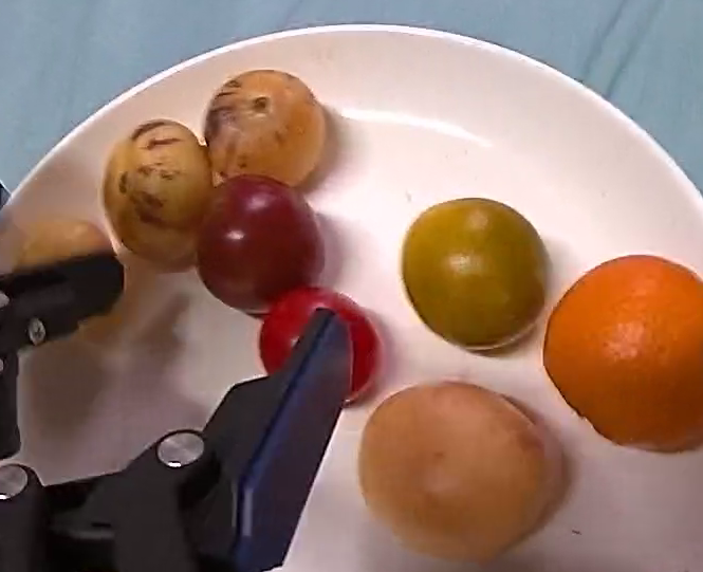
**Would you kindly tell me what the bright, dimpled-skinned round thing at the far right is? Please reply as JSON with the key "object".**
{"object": "orange"}

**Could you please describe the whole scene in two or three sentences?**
Several round, fruit-like items in different colours sit on a white plate, which rests on a light blue-green surface. The black jaws of a gripper reach in from the lower left, with one jaw partly covering a bright red item.

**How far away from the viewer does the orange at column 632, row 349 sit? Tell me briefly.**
Around 12.7 centimeters.

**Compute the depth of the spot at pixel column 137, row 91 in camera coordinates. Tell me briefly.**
23.1 centimeters, roughly.

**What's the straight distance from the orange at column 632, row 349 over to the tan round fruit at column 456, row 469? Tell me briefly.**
I get 4.6 centimeters.

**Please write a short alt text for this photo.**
Gripper reaching over a plate of round produce

